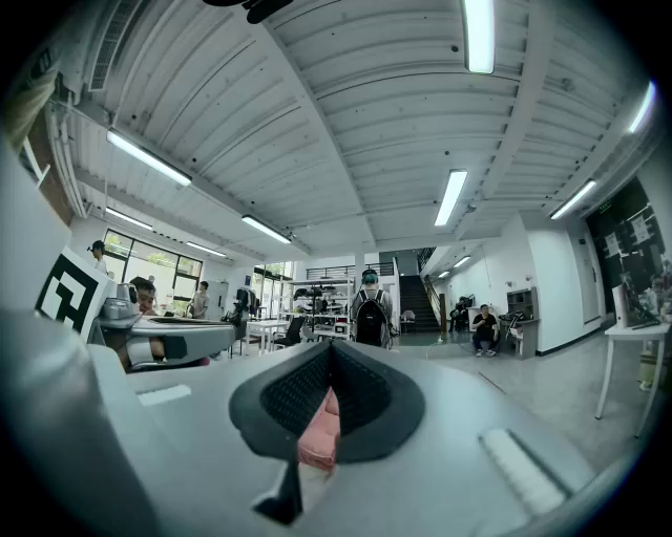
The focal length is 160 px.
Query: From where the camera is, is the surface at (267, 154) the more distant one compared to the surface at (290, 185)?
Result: No.
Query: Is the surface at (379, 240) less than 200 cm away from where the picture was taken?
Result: No.
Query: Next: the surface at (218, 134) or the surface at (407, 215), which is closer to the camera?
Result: surface at (218, 134)
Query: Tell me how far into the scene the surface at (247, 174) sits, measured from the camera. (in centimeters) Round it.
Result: 183
